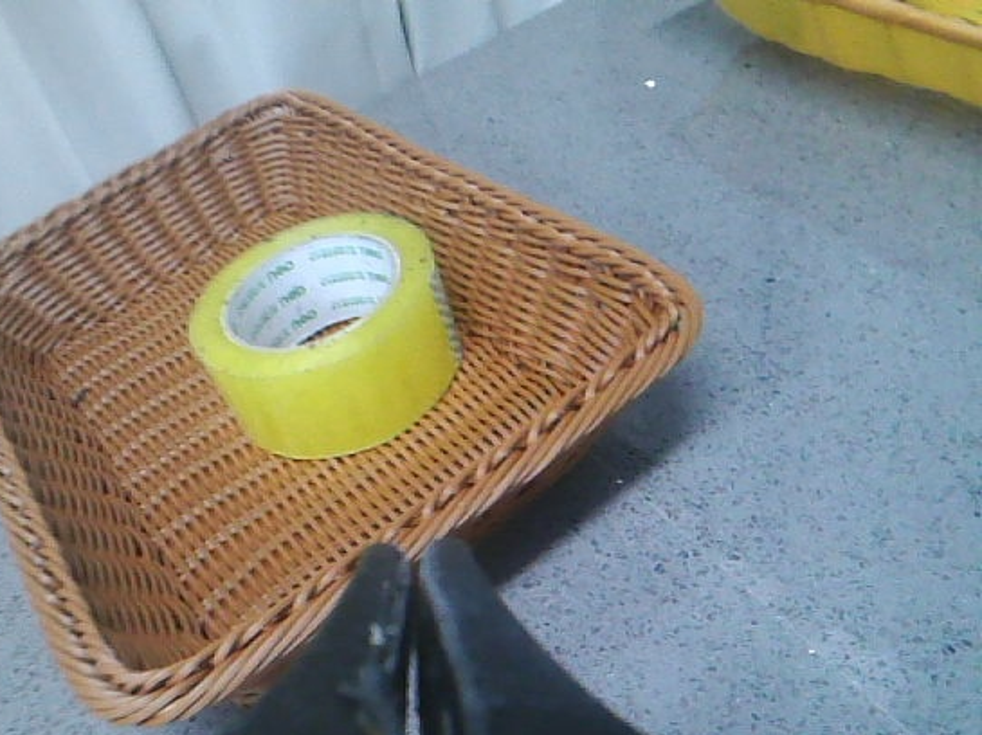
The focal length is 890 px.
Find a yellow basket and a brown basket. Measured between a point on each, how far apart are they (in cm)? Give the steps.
Yellow basket: pixel (923, 44), depth ≈ 40.2 cm
Brown basket: pixel (186, 553), depth ≈ 34.9 cm
Offset in the image plane ≈ 38.6 cm
Depth offset = 40.2 − 34.9 = 5.3 cm
Straight-line distance = √(offset in the image plane² + depth offset²) = √(38.6² + 5.3²) = 39.0 cm
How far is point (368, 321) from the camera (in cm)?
33.9
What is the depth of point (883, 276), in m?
0.379
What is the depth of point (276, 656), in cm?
24.9
